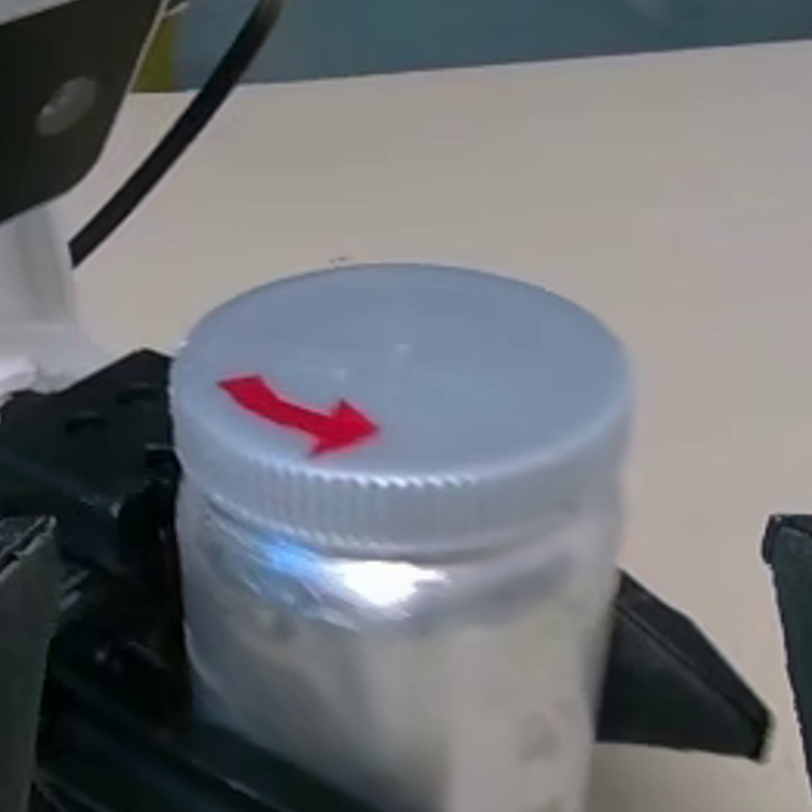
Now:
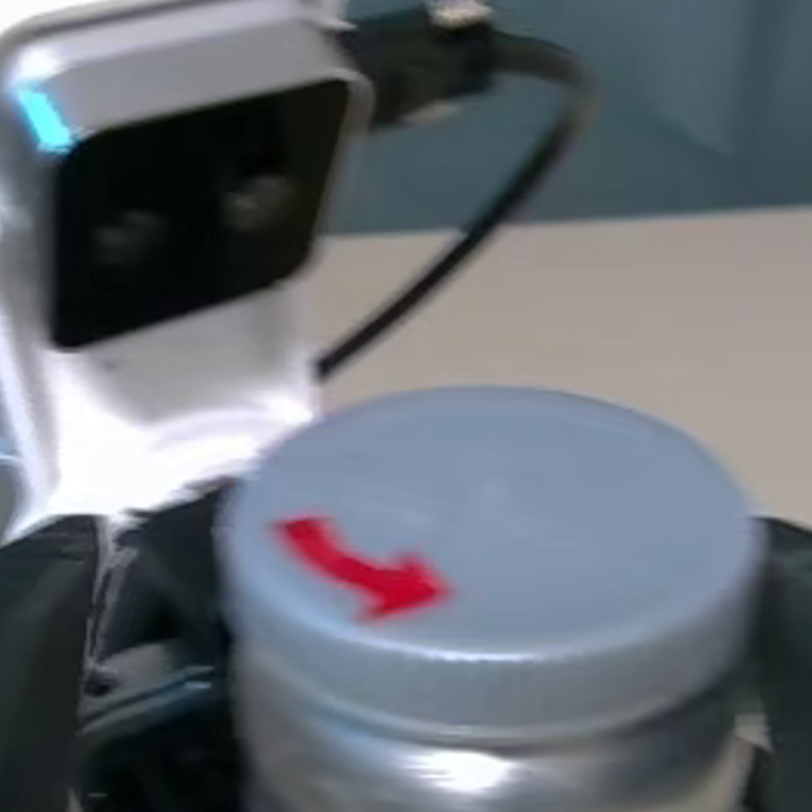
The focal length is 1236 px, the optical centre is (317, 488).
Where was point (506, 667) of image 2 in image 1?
moved
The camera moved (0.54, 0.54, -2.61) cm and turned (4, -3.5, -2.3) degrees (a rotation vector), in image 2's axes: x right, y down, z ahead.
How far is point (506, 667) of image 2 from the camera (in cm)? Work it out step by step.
Same point in image 1: it moved, so can't triangulate
Depth by eye ≈ 10.5 cm
